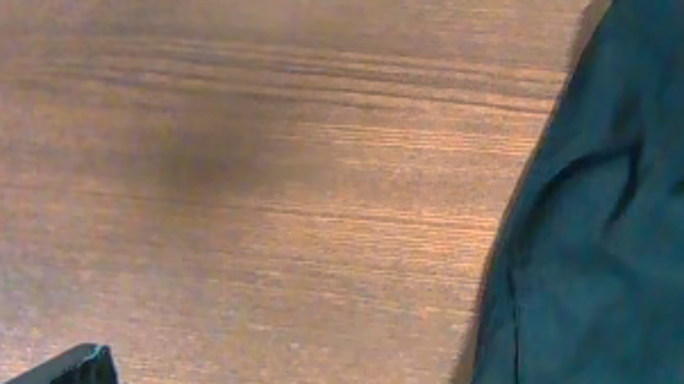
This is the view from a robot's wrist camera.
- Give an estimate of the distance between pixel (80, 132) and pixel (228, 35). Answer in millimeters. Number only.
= 106
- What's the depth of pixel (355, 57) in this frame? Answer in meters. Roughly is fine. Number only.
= 0.45
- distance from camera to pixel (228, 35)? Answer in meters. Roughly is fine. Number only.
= 0.48
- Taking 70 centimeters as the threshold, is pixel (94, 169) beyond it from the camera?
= No.
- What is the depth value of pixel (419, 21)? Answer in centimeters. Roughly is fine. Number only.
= 45
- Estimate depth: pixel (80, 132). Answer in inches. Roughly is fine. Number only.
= 19
